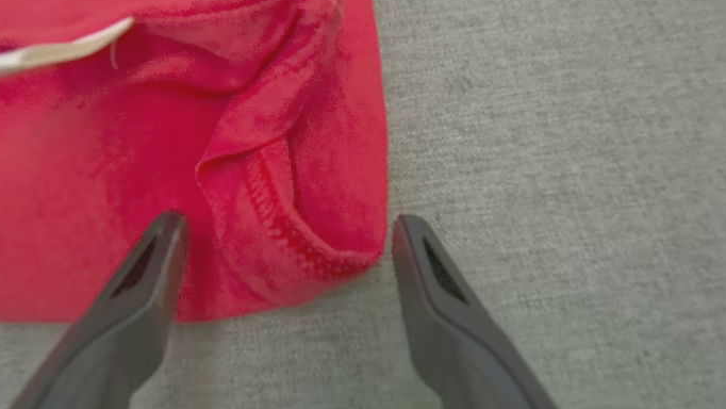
Prompt: Let me know the depth of the surface at (433, 282). I need it in inches. Leave out the unit.
Response: 4

Prompt: From the camera, how far is the surface at (181, 72), in inches? Leave out the unit.
Response: 4

Prompt: Depth to the surface at (415, 383), please. I need it in inches. Leave out the unit.
Response: 4

